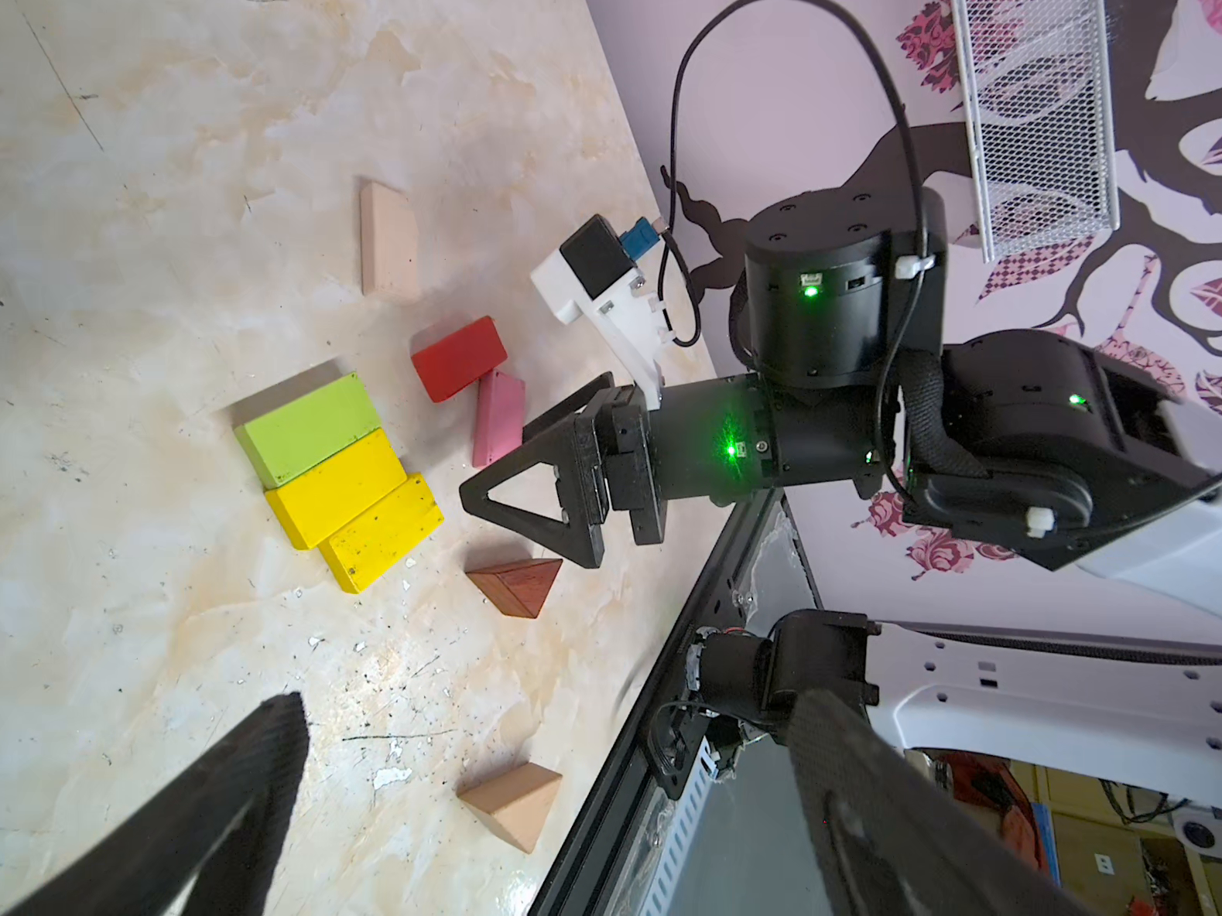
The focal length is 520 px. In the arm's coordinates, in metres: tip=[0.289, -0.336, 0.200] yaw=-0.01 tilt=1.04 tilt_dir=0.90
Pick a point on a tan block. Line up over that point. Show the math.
Tan block: at (514, 798)
Going straight down, the gripper lands at: (227, 652)
Error right in the picture ~ 0.149 m
Error up in the picture ~ -0.081 m
Picture right, in the arm's axes = (cos(yaw), sin(yaw)) = (cos(-0.01), sin(-0.01)) = (1.000, -0.010)
Picture up, in the arm's axes = (-sin(yaw), cos(yaw)) = (0.010, 1.000)
Move = error right * picture right + error up * picture up = 0.149 * (1.000, -0.010) + (-0.081) * (0.010, 1.000) = (0.148, -0.082) m
New position = tip + move = (0.289, -0.336) + (0.148, -0.082) = (0.437, -0.418) m
Distance to move = sqrt(0.148**2 + (-0.082)**2) = 0.169 m
Lined up before the move (within 0.02 m)? 0.169 >= 0.02, so no
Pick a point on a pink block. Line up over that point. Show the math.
Pink block: at (503, 391)
Going straight down, the gripper lands at: (227, 652)
Error right in the picture ~ 0.138 m
Error up in the picture ~ 0.140 m
Picture right, in the arm's axes = (cos(yaw), sin(yaw)) = (cos(-0.01), sin(-0.01)) = (1.000, -0.010)
Picture up, in the arm's axes = (-sin(yaw), cos(yaw)) = (0.010, 1.000)
Move = error right * picture right + error up * picture up = 0.138 * (1.000, -0.010) + 0.140 * (0.010, 1.000) = (0.139, 0.139) m
New position = tip + move = (0.289, -0.336) + (0.139, 0.139) = (0.428, -0.197) m
Distance to move = sqrt(0.139**2 + 0.139**2) = 0.197 m
Lined up before the move (within 0.02 m)? 0.197 >= 0.02, so no
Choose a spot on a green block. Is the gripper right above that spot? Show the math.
Green block: at (313, 427)
Going straight down, the gripper lands at: (227, 652)
Error right in the picture ~ 0.018 m
Error up in the picture ~ 0.092 m
Picture right, in the arm's axes = (cos(yaw), sin(yaw)) = (cos(-0.01), sin(-0.01)) = (1.000, -0.010)
Picture up, in the arm's axes = (-sin(yaw), cos(yaw)) = (0.010, 1.000)
Move = error right * picture right + error up * picture up = 0.018 * (1.000, -0.010) + 0.092 * (0.010, 1.000) = (0.019, 0.092) m
New position = tip + move = (0.289, -0.336) + (0.019, 0.092) = (0.308, -0.244) m
Distance to move = sqrt(0.019**2 + 0.092**2) = 0.094 m
Lined up (within 0.02 m)? 0.094 >= 0.02, so no
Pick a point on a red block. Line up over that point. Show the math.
Red block: at (467, 353)
Going straight down, the gripper lands at: (227, 652)
Error right in the picture ~ 0.107 m
Error up in the picture ~ 0.156 m
Picture right, in the arm's axes = (cos(yaw), sin(yaw)) = (cos(-0.01), sin(-0.01)) = (1.000, -0.010)
Picture up, in the arm's axes = (-sin(yaw), cos(yaw)) = (0.010, 1.000)
Move = error right * picture right + error up * picture up = 0.107 * (1.000, -0.010) + 0.156 * (0.010, 1.000) = (0.109, 0.155) m
New position = tip + move = (0.289, -0.336) + (0.109, 0.155) = (0.398, -0.181) m
Distance to move = sqrt(0.109**2 + 0.155**2) = 0.189 m
Lined up before the move (within 0.02 m)? 0.189 >= 0.02, so no
